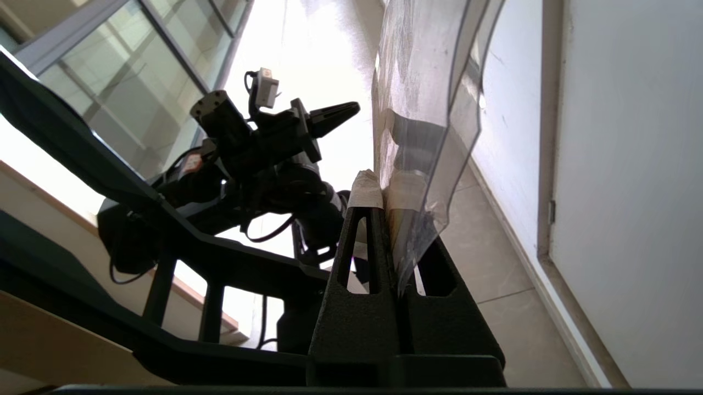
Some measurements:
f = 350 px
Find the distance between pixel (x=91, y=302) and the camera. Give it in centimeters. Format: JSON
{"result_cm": 14.1}
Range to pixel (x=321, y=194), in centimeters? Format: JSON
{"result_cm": 53.9}
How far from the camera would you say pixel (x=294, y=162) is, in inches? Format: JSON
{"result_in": 19.6}
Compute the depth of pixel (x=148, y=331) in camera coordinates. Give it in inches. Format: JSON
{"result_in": 6.4}
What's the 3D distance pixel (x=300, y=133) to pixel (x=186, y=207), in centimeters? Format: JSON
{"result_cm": 19.5}
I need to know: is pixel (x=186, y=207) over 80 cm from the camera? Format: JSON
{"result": false}
